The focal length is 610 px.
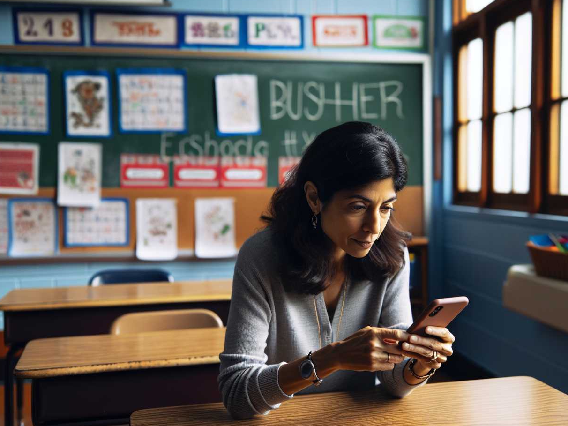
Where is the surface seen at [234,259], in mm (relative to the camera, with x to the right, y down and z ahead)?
(-314, 299, 3938)

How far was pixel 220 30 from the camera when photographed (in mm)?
3786

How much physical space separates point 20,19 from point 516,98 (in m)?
2.83

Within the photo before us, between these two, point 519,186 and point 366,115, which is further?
point 366,115

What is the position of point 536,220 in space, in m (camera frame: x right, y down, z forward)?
(1.17, 0.03, 2.78)

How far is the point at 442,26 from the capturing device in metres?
3.79

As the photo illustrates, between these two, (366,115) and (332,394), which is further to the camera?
(366,115)

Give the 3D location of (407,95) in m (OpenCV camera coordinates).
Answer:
(0.80, -0.76, 3.95)

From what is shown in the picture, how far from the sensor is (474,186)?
12.0ft

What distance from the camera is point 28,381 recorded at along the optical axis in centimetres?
368

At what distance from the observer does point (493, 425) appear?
3.75 feet

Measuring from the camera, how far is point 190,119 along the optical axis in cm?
379

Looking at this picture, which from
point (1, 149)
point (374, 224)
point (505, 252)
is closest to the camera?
point (374, 224)

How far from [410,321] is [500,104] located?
218 centimetres

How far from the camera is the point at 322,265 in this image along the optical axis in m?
1.38

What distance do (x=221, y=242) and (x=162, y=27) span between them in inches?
53.1

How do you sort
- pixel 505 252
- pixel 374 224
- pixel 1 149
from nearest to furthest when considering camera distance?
pixel 374 224
pixel 505 252
pixel 1 149

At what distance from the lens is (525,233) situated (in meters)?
2.90

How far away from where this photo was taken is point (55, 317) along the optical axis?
98.2 inches

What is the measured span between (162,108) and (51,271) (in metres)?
1.17

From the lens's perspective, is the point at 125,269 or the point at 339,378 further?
the point at 125,269

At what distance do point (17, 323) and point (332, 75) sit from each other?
2335 millimetres

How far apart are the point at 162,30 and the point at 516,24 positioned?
80.3 inches
